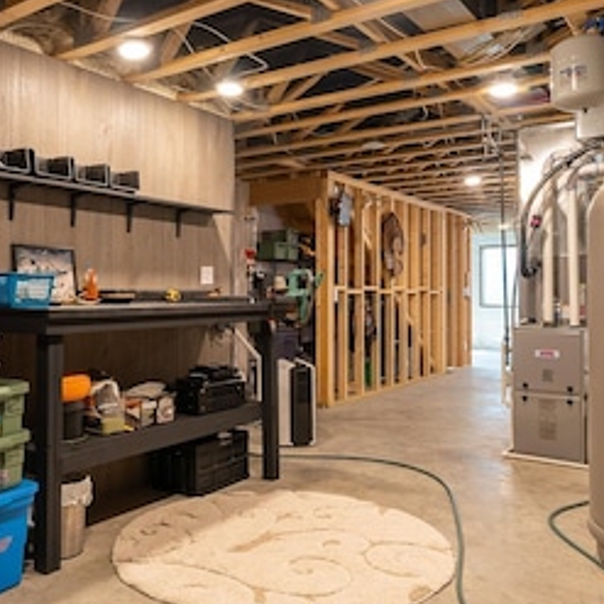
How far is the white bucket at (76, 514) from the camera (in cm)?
302.3
